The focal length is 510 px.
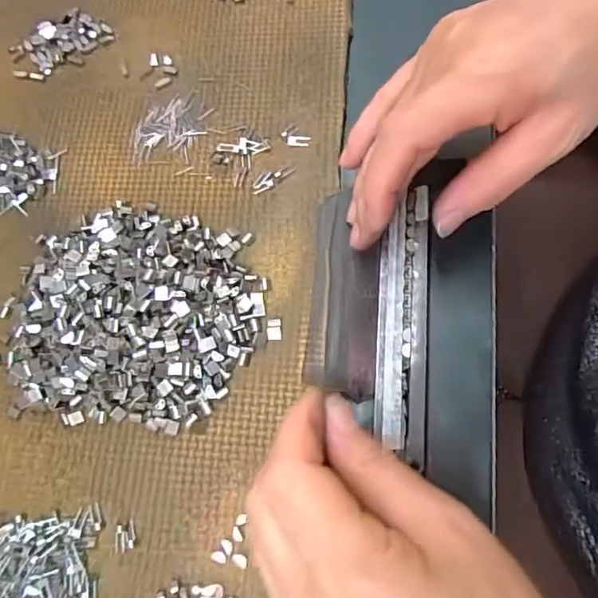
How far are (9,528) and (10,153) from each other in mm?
207

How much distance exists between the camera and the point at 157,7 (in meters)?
0.330

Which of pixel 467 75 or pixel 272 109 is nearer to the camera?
pixel 467 75

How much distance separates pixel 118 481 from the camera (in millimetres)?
246

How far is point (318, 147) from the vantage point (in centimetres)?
28.6

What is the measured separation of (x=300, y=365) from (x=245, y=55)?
0.193m

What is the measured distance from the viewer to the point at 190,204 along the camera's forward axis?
0.287 meters

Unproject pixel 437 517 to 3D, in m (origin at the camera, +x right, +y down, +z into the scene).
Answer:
(0.045, 0.071, 0.166)

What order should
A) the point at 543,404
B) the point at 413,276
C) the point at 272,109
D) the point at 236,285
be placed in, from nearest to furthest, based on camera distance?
the point at 413,276
the point at 236,285
the point at 272,109
the point at 543,404

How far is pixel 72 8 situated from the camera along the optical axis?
334 millimetres

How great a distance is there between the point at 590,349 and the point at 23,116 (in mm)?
363

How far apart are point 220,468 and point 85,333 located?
94 mm

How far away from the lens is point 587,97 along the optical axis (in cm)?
19.5

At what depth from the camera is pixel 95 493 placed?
0.807 feet

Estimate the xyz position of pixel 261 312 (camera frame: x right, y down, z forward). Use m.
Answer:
(-0.019, 0.007, 0.260)

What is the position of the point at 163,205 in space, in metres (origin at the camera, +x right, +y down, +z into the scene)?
(-0.076, -0.053, 0.288)

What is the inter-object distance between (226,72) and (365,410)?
0.703 feet

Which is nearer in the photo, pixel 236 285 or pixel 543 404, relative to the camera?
pixel 236 285

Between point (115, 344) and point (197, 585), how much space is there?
0.378ft

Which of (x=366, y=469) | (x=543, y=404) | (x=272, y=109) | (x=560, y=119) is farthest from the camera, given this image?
(x=543, y=404)

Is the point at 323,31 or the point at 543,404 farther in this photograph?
the point at 543,404

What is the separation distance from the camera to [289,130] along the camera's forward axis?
291 mm

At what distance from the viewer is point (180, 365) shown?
0.815 feet
